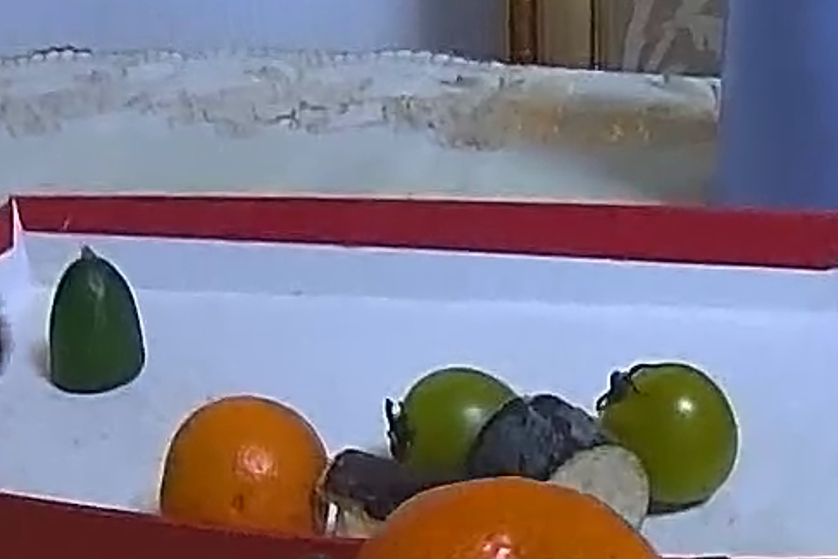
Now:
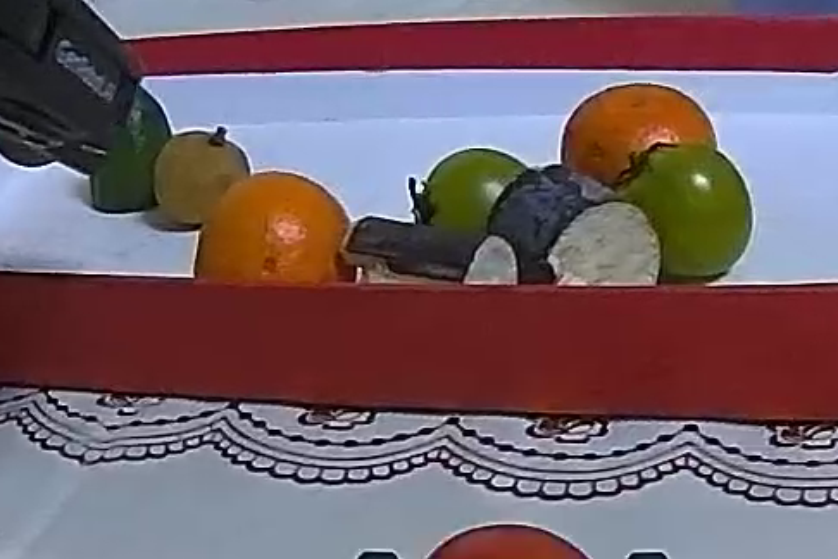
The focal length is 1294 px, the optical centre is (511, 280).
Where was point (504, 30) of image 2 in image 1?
[484, 211]
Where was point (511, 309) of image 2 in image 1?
out of view
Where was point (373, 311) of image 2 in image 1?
out of view
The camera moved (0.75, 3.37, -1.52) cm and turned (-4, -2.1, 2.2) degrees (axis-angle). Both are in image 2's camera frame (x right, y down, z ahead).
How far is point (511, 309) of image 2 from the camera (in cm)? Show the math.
In image 1: out of view, so can't triangulate
Depth by eye ≈ 26.5 cm
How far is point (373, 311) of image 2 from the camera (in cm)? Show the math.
In image 1: out of view, so can't triangulate
Depth by eye ≈ 27.2 cm
